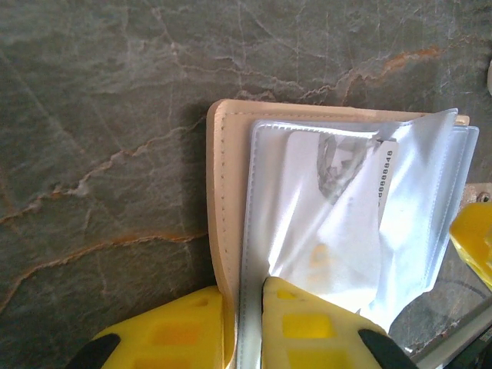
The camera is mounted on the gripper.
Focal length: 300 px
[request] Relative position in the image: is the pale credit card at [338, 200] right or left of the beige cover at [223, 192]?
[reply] Right.
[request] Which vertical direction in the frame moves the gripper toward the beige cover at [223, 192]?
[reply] Up.
